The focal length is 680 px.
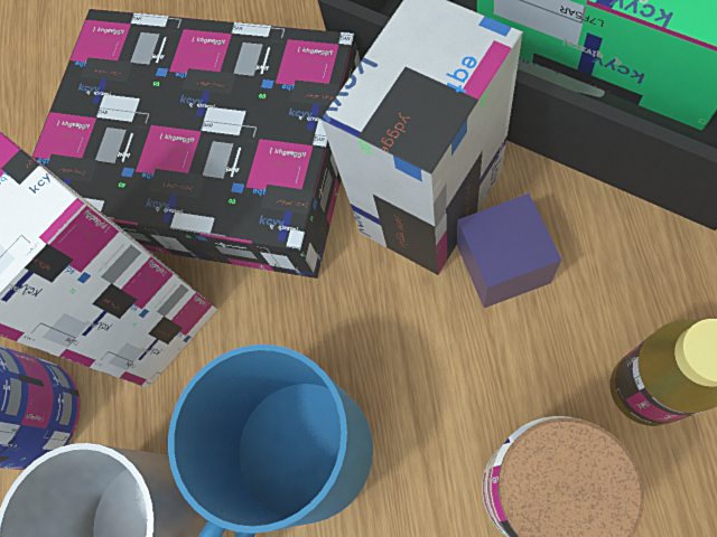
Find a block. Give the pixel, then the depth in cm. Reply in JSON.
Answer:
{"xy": [506, 250], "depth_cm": 41.6}

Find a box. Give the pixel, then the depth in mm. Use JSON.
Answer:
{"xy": [203, 134], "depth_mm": 457}

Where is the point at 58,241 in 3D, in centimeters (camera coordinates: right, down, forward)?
(-13.6, -1.2, 30.7)

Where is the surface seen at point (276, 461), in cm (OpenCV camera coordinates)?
(-5.3, 12.5, 43.7)

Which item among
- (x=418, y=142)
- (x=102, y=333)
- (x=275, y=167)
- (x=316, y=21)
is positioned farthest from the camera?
(x=316, y=21)

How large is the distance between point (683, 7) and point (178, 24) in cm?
33.6

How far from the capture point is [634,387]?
376 millimetres

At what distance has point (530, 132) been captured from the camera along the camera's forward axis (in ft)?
1.527

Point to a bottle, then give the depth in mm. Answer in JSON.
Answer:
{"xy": [680, 370], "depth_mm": 329}

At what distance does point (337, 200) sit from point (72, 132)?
0.191 metres

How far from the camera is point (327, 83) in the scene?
1.498 feet

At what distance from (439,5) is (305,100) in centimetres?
13.4

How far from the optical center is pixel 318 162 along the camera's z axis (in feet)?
1.438

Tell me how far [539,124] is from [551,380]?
169 mm

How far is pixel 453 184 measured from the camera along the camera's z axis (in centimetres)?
36.9

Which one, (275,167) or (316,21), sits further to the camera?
(316,21)

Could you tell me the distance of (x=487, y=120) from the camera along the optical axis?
0.366 metres

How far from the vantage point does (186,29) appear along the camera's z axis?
1.597ft

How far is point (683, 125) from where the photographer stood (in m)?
0.474

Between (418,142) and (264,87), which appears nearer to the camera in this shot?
(418,142)
